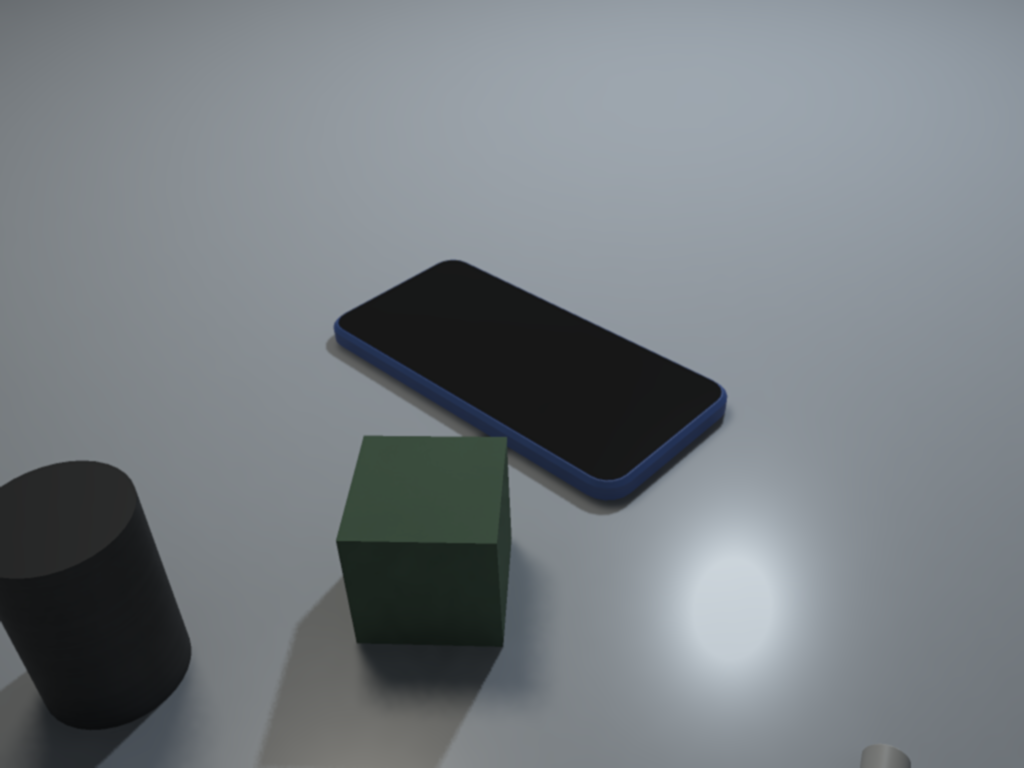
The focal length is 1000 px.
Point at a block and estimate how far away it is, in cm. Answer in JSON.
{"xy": [428, 541], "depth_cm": 24.7}
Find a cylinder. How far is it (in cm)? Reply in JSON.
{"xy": [88, 595], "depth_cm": 22.8}
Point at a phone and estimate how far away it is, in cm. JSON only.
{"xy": [535, 376], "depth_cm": 35.1}
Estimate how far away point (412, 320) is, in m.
0.38
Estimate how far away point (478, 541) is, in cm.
24.6
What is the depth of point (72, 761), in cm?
24.7
